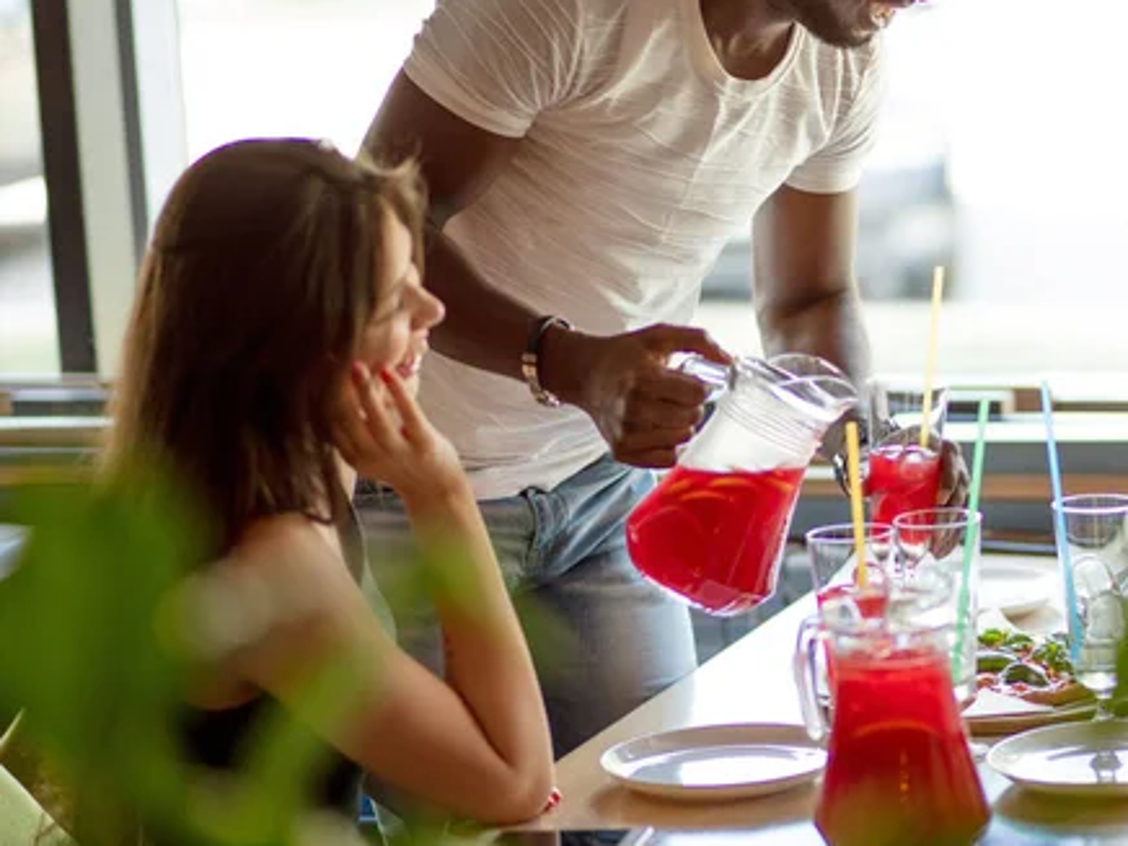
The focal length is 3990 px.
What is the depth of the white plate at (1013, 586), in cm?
452.1
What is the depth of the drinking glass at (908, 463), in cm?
413.7
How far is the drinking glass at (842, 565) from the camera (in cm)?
385.3
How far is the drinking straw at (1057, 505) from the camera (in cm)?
387.6
